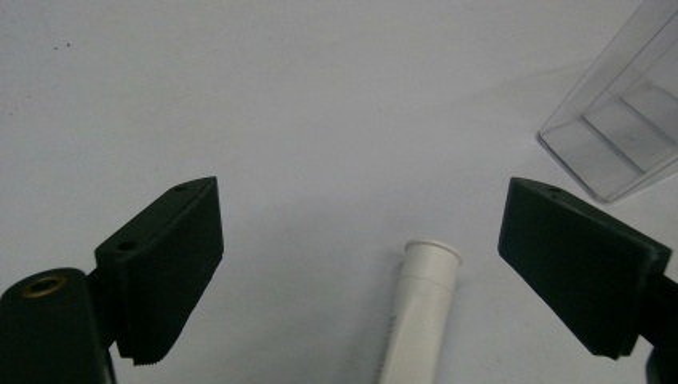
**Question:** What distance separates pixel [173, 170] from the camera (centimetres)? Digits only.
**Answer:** 19.4

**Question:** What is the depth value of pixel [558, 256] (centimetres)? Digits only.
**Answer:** 8.4

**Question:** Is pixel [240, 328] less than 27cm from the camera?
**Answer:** Yes

